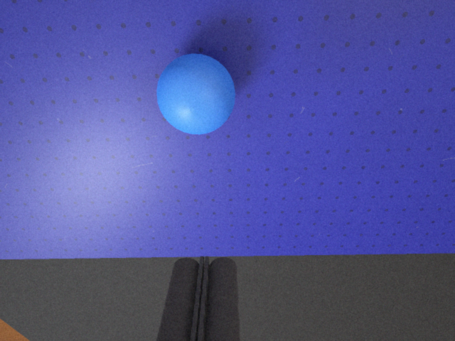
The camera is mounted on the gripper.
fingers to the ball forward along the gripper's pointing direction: 4.9 cm
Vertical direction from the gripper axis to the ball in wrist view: Up
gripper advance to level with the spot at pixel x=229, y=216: 10.6 cm
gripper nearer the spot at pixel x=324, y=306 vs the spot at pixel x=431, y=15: The spot at pixel x=431, y=15
